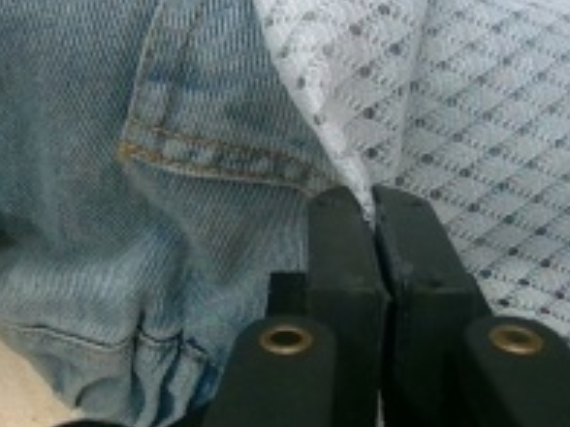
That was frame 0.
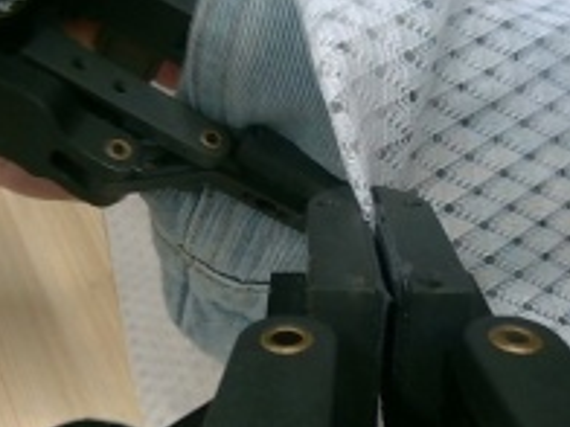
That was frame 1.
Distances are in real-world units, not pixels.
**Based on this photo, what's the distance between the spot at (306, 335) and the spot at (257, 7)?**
81 millimetres.

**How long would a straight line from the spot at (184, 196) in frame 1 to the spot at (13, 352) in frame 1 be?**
138 millimetres.

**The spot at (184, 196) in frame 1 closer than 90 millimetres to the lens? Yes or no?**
No.

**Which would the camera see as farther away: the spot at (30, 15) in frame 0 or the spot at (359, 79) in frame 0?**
The spot at (30, 15) in frame 0.

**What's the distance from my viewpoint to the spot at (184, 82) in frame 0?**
125 millimetres.

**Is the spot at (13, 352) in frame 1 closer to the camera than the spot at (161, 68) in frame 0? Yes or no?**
No.

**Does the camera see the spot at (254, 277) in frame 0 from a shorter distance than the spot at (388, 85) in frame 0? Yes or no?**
No.

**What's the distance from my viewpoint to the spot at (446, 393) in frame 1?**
79 millimetres.

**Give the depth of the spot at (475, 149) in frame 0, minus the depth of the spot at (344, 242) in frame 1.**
40 millimetres.

